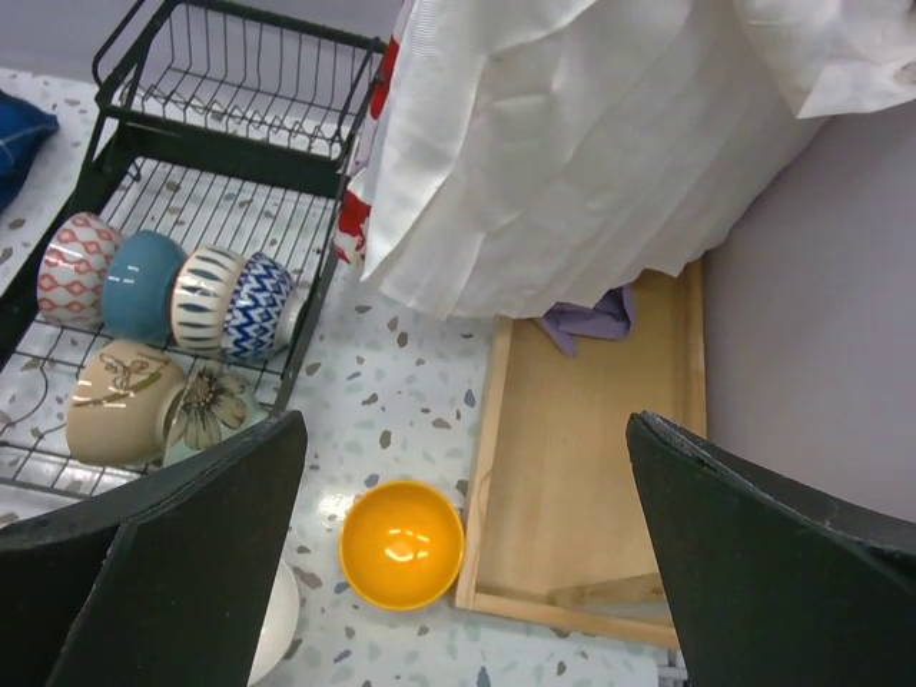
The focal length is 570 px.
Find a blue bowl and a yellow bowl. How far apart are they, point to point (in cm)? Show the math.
Blue bowl: at (148, 261), depth: about 52.4 cm
Yellow bowl: at (402, 536), depth: about 53.2 cm
Gap across the image: about 35.2 cm
Depth gap = 53.2 - 52.4 = 0.8 cm
Total distance = sqrt(gap across the image^2 + depth gap^2) = sqrt(35.2^2 + 0.8^2) = 35.2 cm
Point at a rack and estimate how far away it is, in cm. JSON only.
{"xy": [234, 106], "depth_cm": 74.8}
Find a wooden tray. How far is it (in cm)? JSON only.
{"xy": [558, 554], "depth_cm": 56.3}
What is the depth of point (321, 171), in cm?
63.9
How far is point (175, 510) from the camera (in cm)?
8.6
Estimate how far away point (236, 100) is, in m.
0.75
